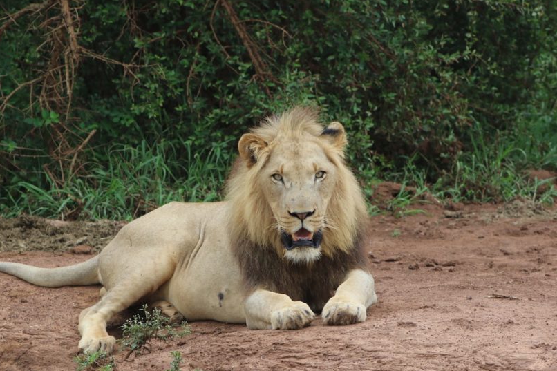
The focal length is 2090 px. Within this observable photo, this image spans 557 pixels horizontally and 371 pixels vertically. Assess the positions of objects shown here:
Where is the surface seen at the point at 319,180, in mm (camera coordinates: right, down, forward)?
(198, -23, 10080)

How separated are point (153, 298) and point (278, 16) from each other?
22.1 feet

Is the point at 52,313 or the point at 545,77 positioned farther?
the point at 545,77

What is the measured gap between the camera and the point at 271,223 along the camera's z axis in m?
10.4

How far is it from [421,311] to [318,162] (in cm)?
89

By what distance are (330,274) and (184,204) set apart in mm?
2176

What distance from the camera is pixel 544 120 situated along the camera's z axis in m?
22.0

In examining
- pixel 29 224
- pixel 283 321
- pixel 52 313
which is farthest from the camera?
pixel 29 224

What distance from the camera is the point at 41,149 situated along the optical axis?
57.0ft

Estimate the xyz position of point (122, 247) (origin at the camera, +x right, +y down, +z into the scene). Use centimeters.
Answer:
(-89, 35, 1188)

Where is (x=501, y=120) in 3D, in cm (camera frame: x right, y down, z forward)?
(220, -64, 2066)

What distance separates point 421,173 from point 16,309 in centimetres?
778

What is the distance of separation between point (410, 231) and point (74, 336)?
6.05 metres

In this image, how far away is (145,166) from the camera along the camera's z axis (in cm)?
1754

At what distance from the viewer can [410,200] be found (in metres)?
18.0

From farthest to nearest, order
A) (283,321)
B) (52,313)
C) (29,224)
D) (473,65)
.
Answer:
(473,65) → (29,224) → (52,313) → (283,321)

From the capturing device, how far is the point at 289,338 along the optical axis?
30.8 ft

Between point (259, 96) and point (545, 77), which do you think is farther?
point (545, 77)

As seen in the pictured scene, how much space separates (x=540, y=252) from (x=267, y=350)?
18.3ft

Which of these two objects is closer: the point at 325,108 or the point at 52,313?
the point at 52,313

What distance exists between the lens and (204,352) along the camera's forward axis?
9.67m

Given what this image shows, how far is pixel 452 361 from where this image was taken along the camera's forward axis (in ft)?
27.7

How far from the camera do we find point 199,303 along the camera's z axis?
36.5ft
